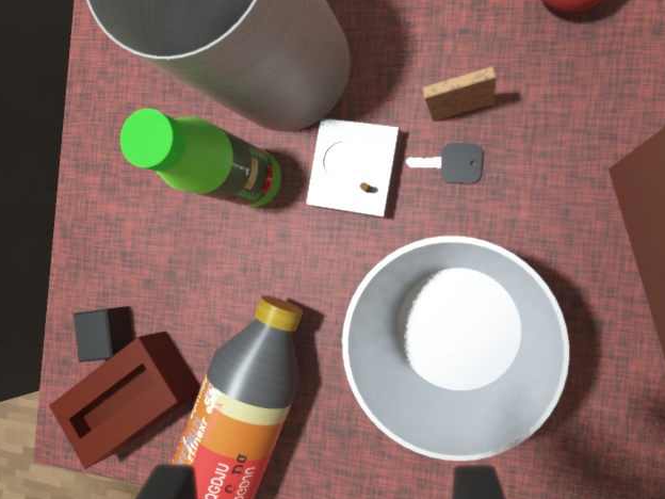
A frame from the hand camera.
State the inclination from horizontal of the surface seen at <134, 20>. 90°
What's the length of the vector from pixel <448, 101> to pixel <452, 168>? 4.8 cm
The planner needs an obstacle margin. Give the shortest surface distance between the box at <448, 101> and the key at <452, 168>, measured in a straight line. 1.9 cm
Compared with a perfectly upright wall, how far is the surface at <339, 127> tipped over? 90°
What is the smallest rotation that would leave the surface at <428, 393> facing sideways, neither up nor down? 13°
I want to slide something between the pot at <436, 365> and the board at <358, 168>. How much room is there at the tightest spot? 4.3 cm
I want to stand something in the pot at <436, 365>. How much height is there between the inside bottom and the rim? 8.2 cm
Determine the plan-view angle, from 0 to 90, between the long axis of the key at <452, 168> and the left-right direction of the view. 4°
